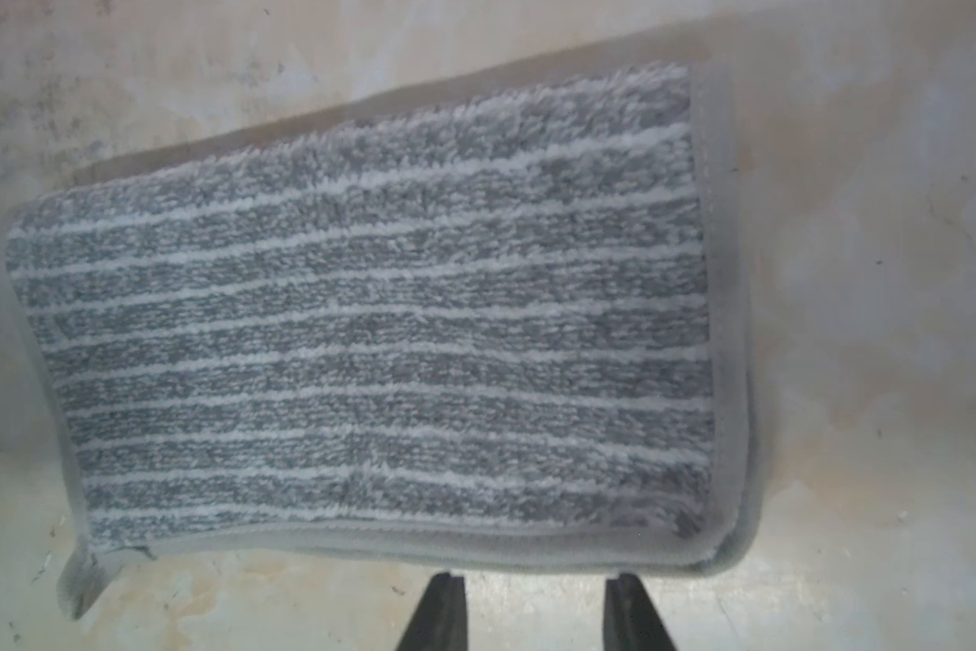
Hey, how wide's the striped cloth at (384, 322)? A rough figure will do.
Roughly 11cm
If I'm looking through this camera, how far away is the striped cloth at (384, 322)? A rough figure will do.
Roughly 16cm
